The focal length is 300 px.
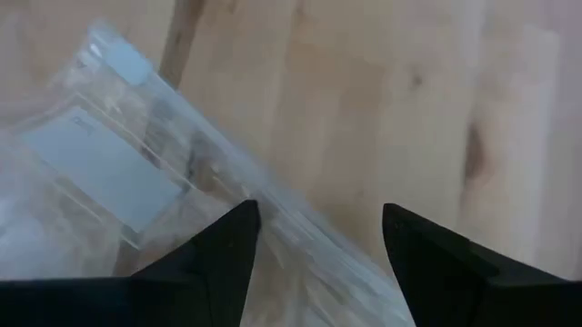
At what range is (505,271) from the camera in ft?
0.202

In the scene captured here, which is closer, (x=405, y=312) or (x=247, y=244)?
(x=247, y=244)

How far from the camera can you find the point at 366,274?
0.118 meters

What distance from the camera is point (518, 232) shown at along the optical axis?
134 mm

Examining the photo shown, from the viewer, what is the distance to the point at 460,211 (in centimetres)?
12.8

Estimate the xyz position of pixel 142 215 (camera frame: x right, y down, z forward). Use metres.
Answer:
(-0.052, 0.018, 0.101)

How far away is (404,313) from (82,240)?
12.4cm

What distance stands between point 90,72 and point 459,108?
0.484 ft

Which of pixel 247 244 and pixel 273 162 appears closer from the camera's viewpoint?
pixel 247 244

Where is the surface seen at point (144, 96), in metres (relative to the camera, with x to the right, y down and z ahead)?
(-0.052, -0.024, 0.103)

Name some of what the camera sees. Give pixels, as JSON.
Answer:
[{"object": "clear plastic wrapper", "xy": [108, 173]}]

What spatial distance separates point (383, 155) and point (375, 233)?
32mm

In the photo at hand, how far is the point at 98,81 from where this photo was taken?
0.100 m

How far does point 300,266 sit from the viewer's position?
0.368ft

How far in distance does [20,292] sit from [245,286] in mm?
63

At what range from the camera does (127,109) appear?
0.335ft

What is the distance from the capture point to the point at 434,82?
0.129 m

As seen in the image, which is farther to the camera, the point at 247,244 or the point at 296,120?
the point at 296,120
